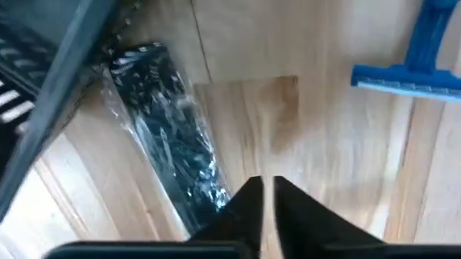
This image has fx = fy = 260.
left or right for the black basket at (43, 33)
left
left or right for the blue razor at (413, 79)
right
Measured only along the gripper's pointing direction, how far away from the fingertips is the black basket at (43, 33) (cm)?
0.8cm
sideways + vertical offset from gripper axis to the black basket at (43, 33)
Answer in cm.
left 8.5cm, up 6.3cm
